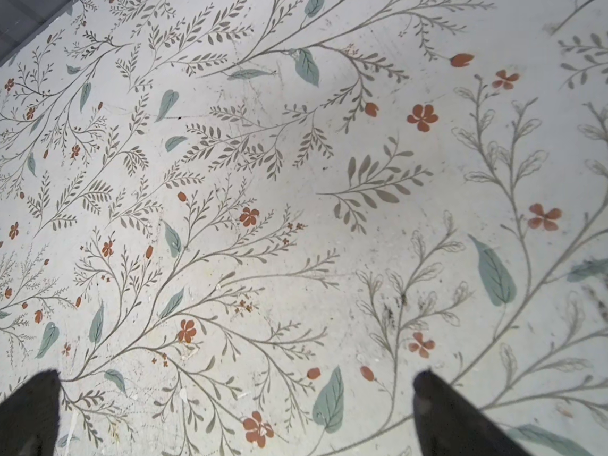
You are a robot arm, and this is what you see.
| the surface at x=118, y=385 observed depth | 266 millimeters. |
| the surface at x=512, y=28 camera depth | 227 millimeters. |
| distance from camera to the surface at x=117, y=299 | 280 millimeters. |
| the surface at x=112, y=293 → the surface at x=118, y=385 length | 66 millimeters. |
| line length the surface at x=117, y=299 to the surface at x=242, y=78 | 199 millimeters. |
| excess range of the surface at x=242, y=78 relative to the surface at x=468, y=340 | 68 millimeters. |
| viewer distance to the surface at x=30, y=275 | 314 millimeters. |
